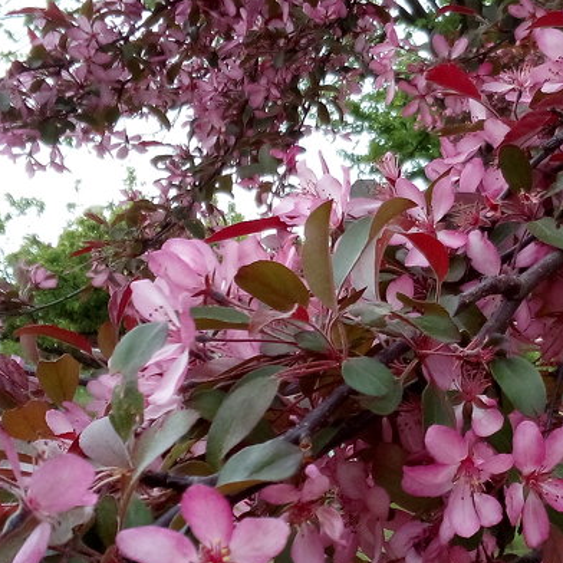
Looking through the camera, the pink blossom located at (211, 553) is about 14.0 inches away.
